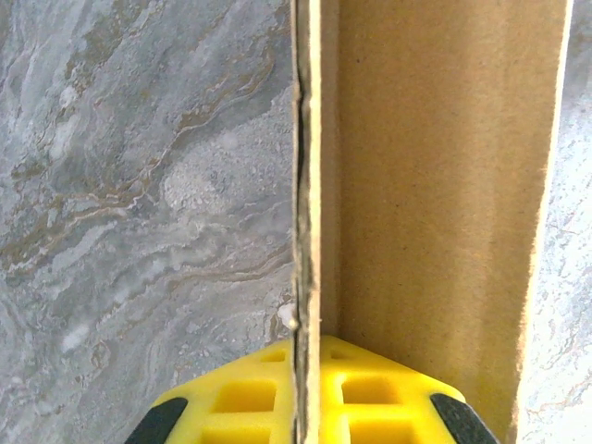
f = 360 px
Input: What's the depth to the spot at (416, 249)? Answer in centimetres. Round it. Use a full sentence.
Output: From where the picture was taken, the spot at (416, 249) is about 7 cm away.
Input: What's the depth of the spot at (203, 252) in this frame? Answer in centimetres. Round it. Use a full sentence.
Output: Seen from the camera, the spot at (203, 252) lies at a depth of 26 cm.
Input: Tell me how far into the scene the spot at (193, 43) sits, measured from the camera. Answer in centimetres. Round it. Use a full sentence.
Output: The spot at (193, 43) lies at roughly 25 cm from the camera.
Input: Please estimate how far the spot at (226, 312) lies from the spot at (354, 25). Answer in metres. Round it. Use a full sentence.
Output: The straight-line distance between the spot at (226, 312) and the spot at (354, 25) is 0.22 m.
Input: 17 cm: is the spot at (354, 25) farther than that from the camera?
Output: no
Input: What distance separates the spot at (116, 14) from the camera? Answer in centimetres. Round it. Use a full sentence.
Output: The camera is separated from the spot at (116, 14) by 26 cm.
